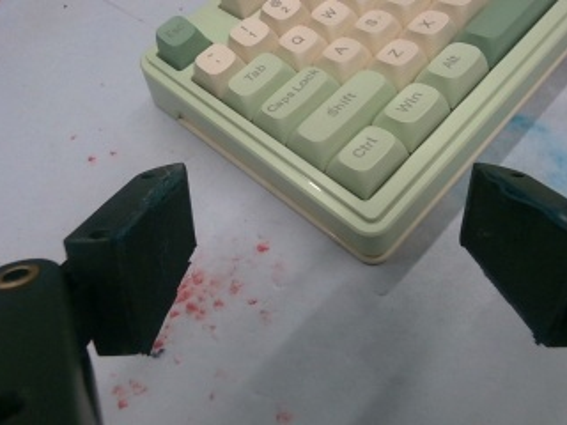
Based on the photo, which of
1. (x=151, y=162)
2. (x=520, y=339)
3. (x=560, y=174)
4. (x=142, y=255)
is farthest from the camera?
(x=151, y=162)

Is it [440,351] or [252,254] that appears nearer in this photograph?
[440,351]

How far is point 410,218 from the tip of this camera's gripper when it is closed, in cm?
3.7

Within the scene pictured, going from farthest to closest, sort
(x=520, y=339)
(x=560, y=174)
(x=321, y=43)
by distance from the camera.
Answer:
(x=321, y=43), (x=560, y=174), (x=520, y=339)

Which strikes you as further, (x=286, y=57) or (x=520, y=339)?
(x=286, y=57)

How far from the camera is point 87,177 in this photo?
19.3 cm

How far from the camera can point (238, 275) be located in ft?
0.47

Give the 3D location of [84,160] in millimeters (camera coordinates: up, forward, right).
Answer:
(26, 200, -100)

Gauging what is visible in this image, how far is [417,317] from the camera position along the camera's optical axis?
0.394ft

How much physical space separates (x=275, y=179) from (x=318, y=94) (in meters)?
0.04

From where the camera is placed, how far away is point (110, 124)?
0.21 meters

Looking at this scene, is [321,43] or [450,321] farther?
[321,43]

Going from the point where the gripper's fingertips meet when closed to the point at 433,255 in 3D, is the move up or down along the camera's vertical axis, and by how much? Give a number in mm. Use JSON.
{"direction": "down", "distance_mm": 19}

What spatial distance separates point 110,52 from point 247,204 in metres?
0.16

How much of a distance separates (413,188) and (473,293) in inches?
1.52

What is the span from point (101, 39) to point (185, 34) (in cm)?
12.3

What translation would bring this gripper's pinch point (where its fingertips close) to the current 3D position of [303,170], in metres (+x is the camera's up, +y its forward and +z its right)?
(0.010, 0.024, -0.005)

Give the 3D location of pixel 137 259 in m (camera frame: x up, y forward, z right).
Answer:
(-0.009, 0.079, -0.029)

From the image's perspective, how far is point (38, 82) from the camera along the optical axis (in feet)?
0.82

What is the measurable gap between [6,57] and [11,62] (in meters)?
0.01

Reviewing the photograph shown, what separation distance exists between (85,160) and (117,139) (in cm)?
1.9

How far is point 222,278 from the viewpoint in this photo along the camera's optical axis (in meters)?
0.15

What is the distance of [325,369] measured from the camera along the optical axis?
0.12 meters

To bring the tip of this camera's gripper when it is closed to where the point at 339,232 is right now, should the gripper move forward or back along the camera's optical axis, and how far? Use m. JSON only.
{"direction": "forward", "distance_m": 0.024}

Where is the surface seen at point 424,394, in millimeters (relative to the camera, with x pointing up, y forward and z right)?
(-53, 109, 41)

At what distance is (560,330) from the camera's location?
72mm

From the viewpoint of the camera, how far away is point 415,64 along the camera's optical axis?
0.14 meters
